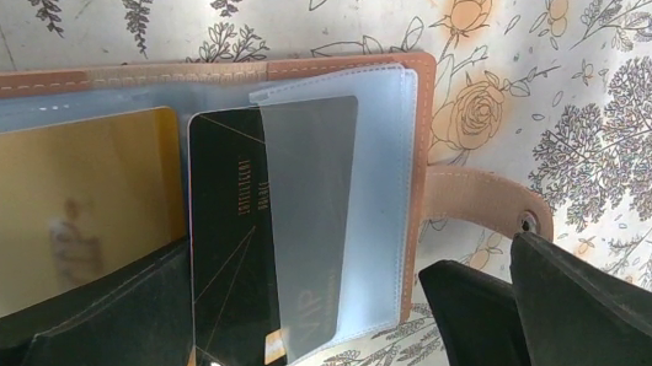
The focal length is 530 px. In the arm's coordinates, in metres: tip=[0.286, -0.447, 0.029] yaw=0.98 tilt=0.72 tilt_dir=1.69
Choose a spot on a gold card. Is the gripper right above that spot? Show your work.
Gold card: pixel (46, 204)
Going straight down, the gripper lands at: (335, 221)
Error right in the image ≈ -0.071 m
Error up in the image ≈ 0.026 m
Image right, in the arm's axes = (cos(yaw), sin(yaw)) = (cos(0.98), sin(0.98)) = (0.557, 0.830)
Image up, in the arm's axes = (-sin(yaw), cos(yaw)) = (-0.830, 0.557)
Move = error right × image right + error up × image up = -0.071 × (0.557, 0.830) + 0.026 × (-0.830, 0.557) = (-0.061, -0.044) m
Goal = tip + move = (0.286, -0.447) + (-0.061, -0.044) = (0.225, -0.491) m
Length of the move = √((-0.061)² + (-0.044)²) = 0.075 m
Lined up (within 0.02 m)? 0.075 ≥ 0.02, so no
